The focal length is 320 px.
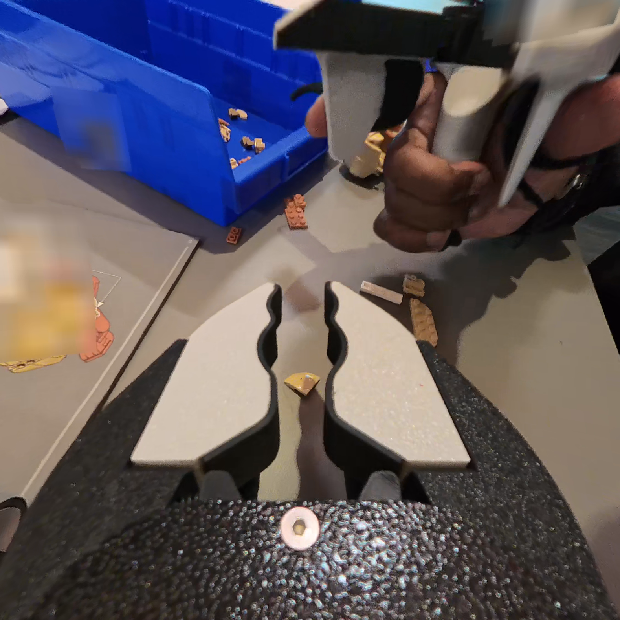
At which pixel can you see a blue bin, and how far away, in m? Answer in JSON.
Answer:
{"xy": [172, 99], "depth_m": 0.188}

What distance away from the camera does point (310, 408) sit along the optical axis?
181mm

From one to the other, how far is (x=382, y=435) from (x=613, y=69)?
0.165 metres

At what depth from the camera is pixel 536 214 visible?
10.11 inches

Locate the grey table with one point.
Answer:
[519, 425]

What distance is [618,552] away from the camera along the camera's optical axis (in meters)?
0.162

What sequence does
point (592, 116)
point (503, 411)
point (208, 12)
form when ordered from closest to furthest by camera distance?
point (592, 116) < point (503, 411) < point (208, 12)

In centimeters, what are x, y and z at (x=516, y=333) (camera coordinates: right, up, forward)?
(15.7, -1.8, 24.3)

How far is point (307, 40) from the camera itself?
0.116 metres

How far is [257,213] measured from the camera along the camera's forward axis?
0.913 feet

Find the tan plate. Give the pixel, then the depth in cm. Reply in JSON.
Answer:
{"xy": [423, 321], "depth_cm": 23.2}

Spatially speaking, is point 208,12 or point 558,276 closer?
point 558,276

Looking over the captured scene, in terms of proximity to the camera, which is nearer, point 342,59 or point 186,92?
point 342,59

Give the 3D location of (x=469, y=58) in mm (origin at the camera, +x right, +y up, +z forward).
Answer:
(76, 120, 154)

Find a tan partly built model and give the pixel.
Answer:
(370, 156)

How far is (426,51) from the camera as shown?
0.145m

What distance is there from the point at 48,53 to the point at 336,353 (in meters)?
0.293

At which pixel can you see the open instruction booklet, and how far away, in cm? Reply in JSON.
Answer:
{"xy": [50, 405], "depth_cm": 15.4}

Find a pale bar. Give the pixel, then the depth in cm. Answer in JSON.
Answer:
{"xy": [381, 292], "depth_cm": 23.9}

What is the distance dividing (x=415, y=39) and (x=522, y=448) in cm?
16.4

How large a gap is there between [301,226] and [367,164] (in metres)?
0.107

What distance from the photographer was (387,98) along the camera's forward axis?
0.161 m

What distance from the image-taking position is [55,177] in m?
0.262
